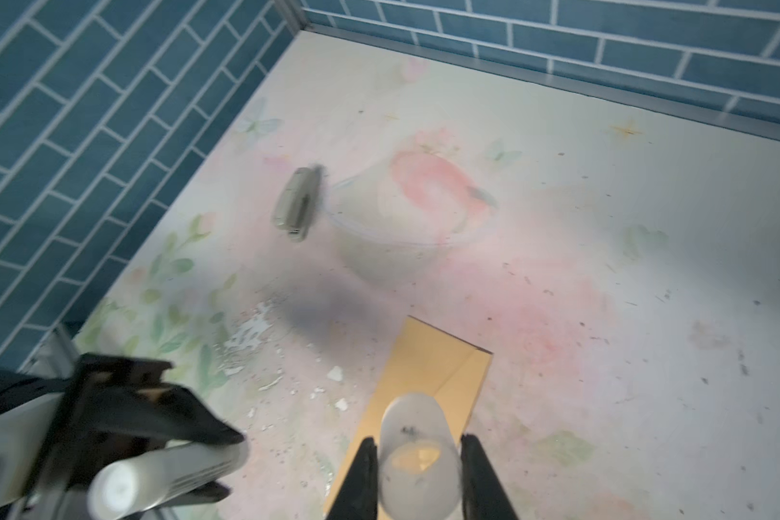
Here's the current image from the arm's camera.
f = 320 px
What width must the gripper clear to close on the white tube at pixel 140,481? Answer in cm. Around 2.5 centimeters
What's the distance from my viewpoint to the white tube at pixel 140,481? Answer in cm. Around 15.5 centimeters
